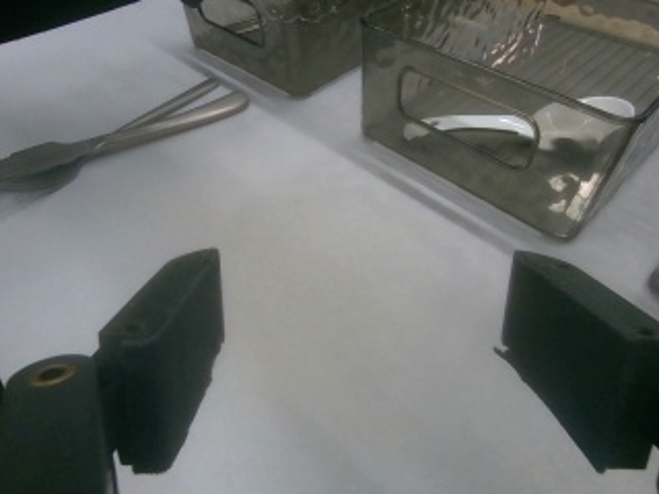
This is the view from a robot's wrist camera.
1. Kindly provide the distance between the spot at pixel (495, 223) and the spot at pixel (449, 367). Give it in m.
About 0.094 m.
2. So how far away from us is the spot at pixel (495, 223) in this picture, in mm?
About 250 mm.
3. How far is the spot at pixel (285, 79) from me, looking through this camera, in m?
About 0.333 m.
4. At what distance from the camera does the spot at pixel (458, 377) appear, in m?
About 0.192 m.
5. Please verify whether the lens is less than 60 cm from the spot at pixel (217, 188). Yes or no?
Yes.
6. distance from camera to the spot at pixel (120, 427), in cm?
About 6.8 cm.
